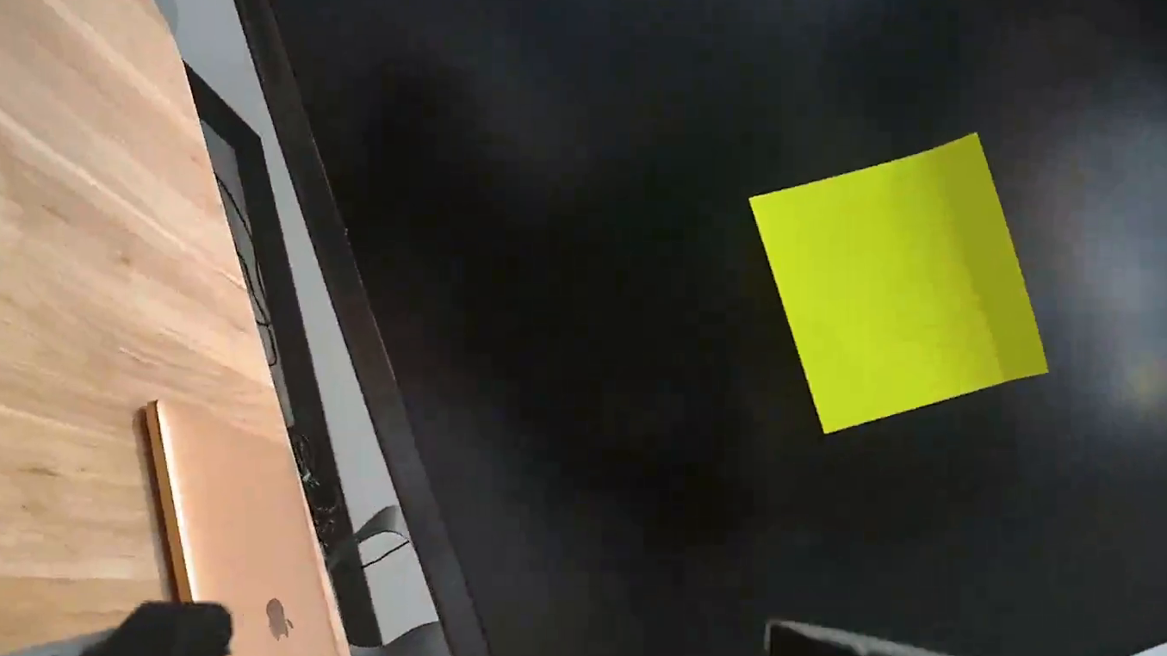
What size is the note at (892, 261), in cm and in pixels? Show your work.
Physical size: about 7.7 cm
Edge pixels: (866, 169), (934, 402)
Apparent size = sqrt((934 - 866)^2 + (402 - 169)^2) = 243 px
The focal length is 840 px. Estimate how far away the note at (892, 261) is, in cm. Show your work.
Depth = focal length * physical size / apparent size = 840 * 7.7 / 243 = 26.6 cm
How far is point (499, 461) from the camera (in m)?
0.287
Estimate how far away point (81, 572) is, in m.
0.433
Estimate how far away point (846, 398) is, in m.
0.259
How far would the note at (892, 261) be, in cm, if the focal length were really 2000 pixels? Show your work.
Depth = focal length * physical size / apparent size = 2000 * 7.7 / 243 = 63.4 cm
